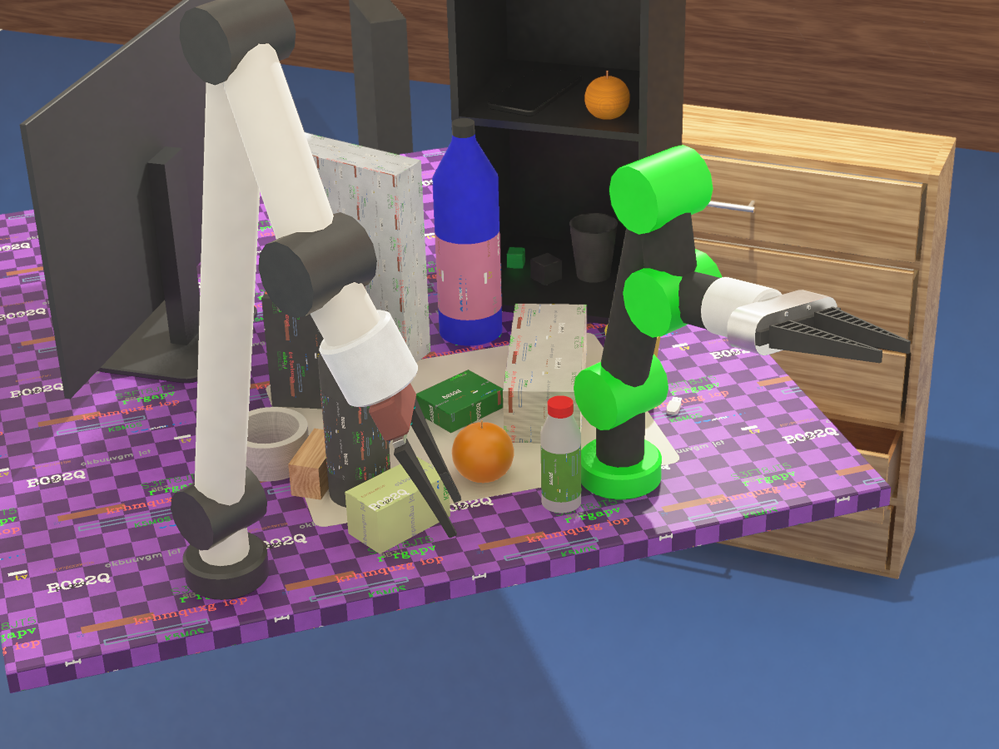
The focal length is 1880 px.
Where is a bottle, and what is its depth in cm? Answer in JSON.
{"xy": [467, 241], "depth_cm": 249.8}
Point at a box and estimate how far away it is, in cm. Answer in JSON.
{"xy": [459, 400], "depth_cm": 239.6}
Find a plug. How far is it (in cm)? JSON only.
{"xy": [673, 406], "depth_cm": 241.1}
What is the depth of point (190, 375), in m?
2.506
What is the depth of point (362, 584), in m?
2.109
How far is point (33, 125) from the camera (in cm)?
216.4
